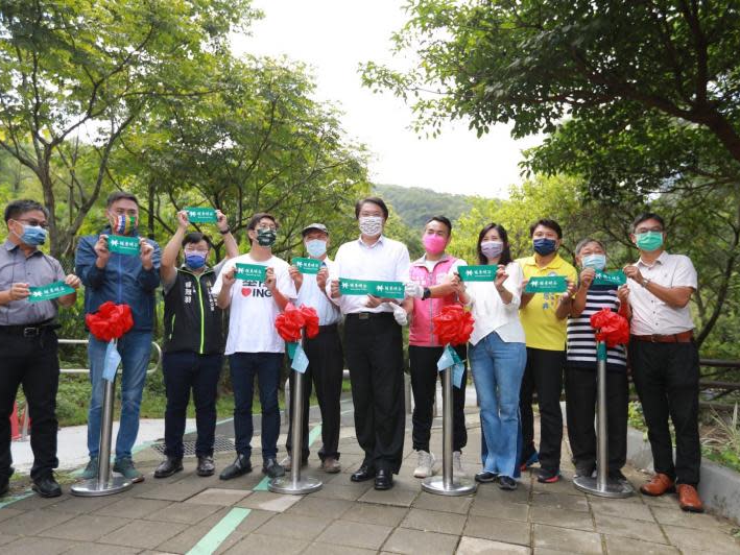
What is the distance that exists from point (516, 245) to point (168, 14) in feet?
52.0

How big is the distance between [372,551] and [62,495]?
2462mm

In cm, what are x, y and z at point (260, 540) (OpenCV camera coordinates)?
(-62, 150, 308)

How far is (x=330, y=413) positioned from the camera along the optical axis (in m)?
4.55

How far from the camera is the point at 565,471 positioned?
4.83m

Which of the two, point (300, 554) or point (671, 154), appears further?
point (671, 154)

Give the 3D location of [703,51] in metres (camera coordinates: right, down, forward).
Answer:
(3.22, -2.18, 5.31)

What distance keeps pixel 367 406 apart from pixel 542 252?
191 cm

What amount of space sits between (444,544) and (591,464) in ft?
6.35

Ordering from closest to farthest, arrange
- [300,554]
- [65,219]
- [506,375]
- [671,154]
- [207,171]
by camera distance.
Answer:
[300,554] → [506,375] → [671,154] → [207,171] → [65,219]

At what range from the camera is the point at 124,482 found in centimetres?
410

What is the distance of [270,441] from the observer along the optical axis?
4.39 metres

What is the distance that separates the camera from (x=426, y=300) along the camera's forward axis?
14.5ft

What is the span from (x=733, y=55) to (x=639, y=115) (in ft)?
3.49

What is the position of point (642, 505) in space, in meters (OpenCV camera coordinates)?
(1.93, 1.62, 3.91)

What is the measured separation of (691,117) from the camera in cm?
572

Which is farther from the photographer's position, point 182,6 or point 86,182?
point 86,182

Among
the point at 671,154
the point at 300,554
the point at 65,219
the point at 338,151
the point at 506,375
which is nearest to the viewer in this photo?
the point at 300,554

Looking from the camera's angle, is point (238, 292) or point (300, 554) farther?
point (238, 292)

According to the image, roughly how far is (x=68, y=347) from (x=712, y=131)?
13.2 metres

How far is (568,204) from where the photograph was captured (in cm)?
1415

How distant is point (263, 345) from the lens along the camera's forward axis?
434cm

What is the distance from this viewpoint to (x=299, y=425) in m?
4.12
